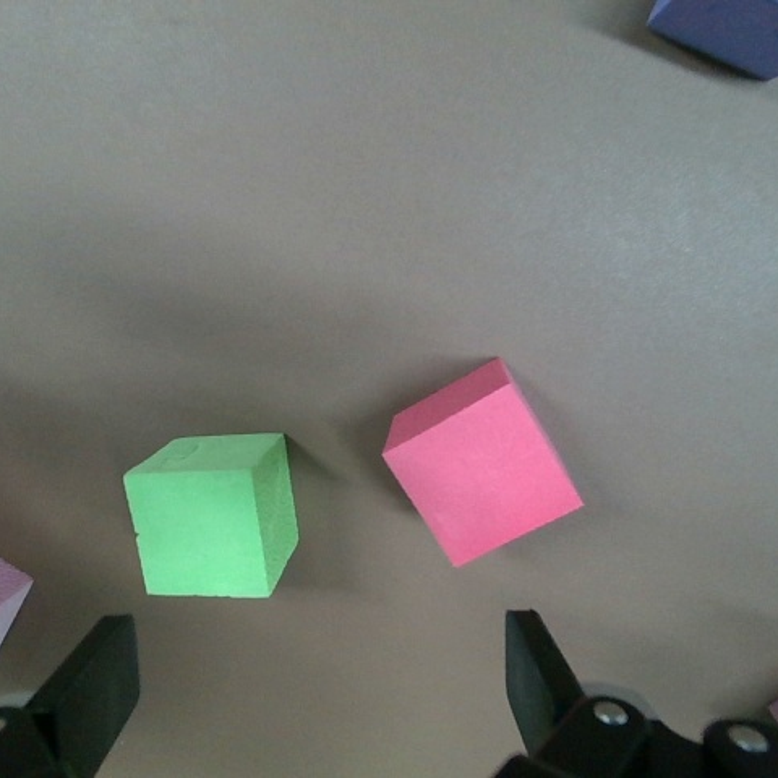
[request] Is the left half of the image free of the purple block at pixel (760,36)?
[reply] yes
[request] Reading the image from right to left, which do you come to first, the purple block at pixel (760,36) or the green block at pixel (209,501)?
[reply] the purple block
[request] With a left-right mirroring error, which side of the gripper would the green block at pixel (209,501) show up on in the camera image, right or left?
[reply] right
